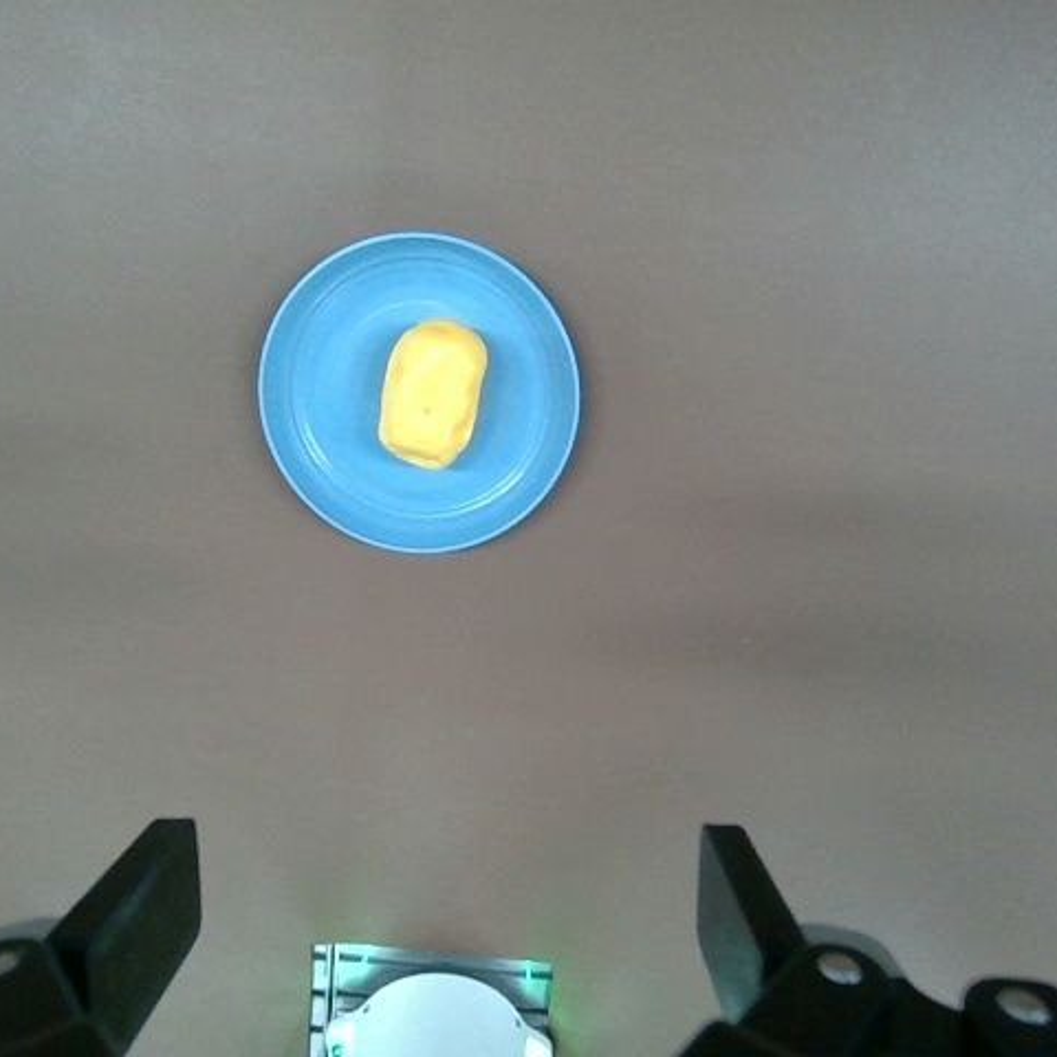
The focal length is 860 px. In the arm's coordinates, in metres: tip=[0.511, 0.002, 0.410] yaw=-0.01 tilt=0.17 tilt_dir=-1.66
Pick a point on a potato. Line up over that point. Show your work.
Potato: pixel (432, 395)
Where the gripper would land: (498, 447)
Offset right in the image ≈ -0.037 m
Offset up in the image ≈ 0.041 m
Image right, in the arm's axes = (cos(yaw), sin(yaw)) = (cos(-0.01), sin(-0.01)) = (1.000, -0.010)
Image up, in the arm's axes = (-sin(yaw), cos(yaw)) = (0.010, 1.000)
Move = offset right × image right + offset up × image up = -0.037 × (1.000, -0.010) + 0.041 × (0.010, 1.000) = (-0.037, 0.041) m
Target = tip + move = (0.511, 0.002) + (-0.037, 0.041) = (0.474, 0.043) m
Length of the move = √((-0.037)² + 0.041²) = 0.055 m
Lined up already (within 0.02 m)? 0.055 ≥ 0.02, so no
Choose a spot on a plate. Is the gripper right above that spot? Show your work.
Plate: pixel (322, 430)
Where the gripper would land: (498, 447)
Offset right in the image ≈ -0.114 m
Offset up in the image ≈ 0.013 m
Image right, in the arm's axes = (cos(yaw), sin(yaw)) = (cos(-0.01), sin(-0.01)) = (1.000, -0.010)
Image up, in the arm's axes = (-sin(yaw), cos(yaw)) = (0.010, 1.000)
Move = offset right × image right + offset up × image up = -0.114 × (1.000, -0.010) + 0.013 × (0.010, 1.000) = (-0.114, 0.014) m
Target = tip + move = (0.511, 0.002) + (-0.114, 0.014) = (0.397, 0.016) m
Length of the move = √((-0.114)² + 0.014²) = 0.115 m
Lined up (within 0.02 m)? 0.115 ≥ 0.02, so no
